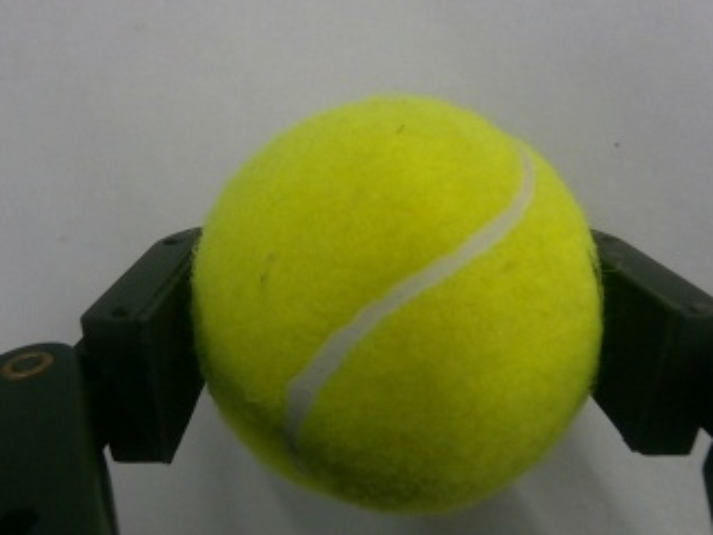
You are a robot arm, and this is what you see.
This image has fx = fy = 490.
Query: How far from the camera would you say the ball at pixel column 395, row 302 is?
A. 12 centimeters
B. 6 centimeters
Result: B.
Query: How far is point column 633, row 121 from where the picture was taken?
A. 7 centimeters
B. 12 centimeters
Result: B.
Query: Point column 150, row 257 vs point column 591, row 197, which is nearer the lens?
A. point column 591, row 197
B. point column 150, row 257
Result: B.
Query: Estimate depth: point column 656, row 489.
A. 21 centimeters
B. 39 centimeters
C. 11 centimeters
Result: C.
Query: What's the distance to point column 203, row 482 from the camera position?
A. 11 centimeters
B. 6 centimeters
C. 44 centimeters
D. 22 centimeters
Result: A.
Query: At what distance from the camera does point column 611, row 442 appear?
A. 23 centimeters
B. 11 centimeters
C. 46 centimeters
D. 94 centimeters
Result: B.
